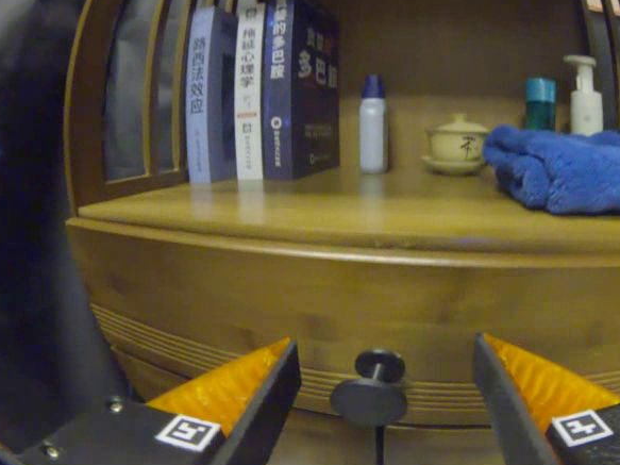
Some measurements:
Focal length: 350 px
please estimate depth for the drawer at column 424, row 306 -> Looks like 157 mm.
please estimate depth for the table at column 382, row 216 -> Looks like 201 mm.
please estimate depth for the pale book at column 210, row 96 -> Looks like 369 mm.
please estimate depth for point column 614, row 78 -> Looks like 260 mm.
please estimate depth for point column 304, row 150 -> Looks like 398 mm.
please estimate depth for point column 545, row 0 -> Looks like 314 mm.
